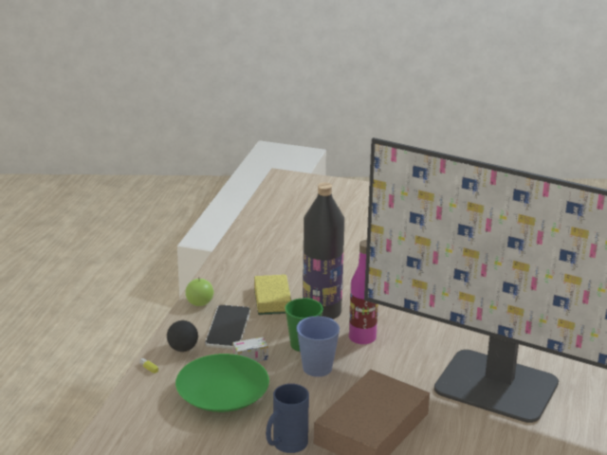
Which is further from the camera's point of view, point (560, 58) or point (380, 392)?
point (560, 58)

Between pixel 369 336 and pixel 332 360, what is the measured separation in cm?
13.4

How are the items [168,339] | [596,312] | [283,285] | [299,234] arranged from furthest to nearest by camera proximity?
[299,234] > [283,285] > [168,339] > [596,312]

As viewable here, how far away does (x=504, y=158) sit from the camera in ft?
16.158

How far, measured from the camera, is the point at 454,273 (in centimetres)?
227.9

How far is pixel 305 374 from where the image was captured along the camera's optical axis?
238.2cm

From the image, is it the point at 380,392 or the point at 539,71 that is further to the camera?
the point at 539,71

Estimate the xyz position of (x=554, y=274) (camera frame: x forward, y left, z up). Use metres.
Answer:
(2.176, -0.468, -0.087)

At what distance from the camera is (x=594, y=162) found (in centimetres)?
493.7

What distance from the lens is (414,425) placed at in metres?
2.233

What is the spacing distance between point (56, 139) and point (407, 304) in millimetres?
2841

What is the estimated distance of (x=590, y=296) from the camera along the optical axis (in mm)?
2160

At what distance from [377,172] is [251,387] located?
0.497 meters

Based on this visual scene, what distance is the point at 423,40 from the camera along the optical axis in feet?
15.307

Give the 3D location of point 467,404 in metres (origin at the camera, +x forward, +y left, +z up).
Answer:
(2.303, -0.323, -0.349)

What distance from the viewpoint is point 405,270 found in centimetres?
233.1

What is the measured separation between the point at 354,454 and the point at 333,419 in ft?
0.253

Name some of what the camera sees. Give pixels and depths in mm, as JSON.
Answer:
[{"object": "bottle", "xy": [323, 252], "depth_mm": 2469}, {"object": "bowl", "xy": [222, 382], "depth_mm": 2350}]
